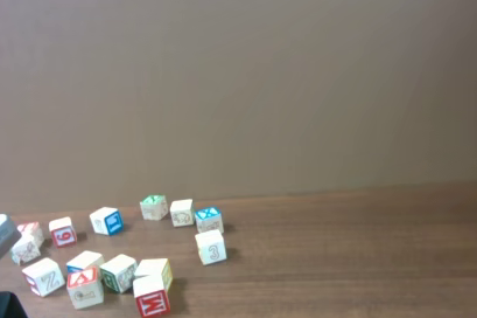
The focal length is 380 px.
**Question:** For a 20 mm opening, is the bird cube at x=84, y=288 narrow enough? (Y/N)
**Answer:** N

